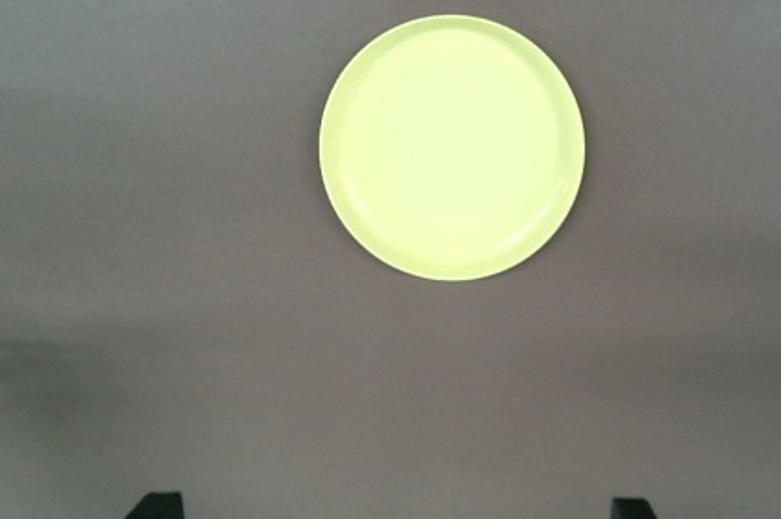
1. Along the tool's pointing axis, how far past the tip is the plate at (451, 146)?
0.368 m
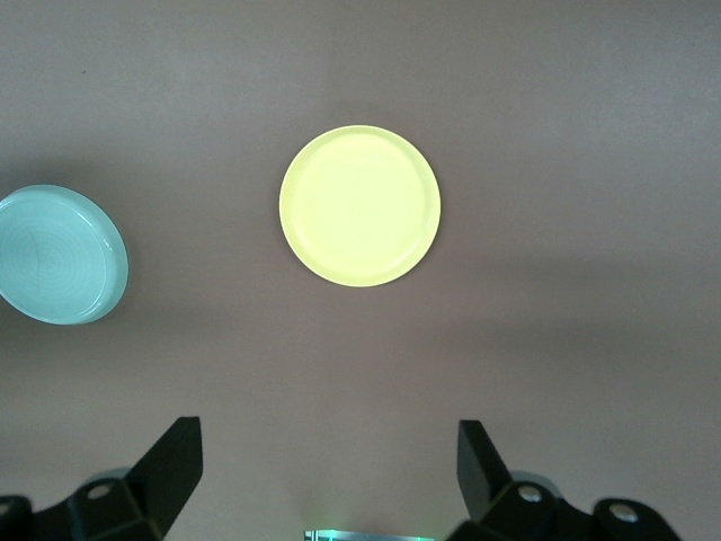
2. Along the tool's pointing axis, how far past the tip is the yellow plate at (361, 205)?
0.365 m
